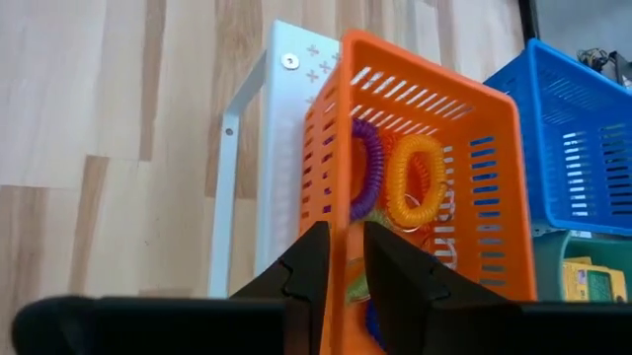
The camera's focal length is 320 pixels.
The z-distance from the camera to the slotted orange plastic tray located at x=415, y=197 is 18 cm.
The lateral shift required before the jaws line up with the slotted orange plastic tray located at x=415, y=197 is 5 cm to the right.
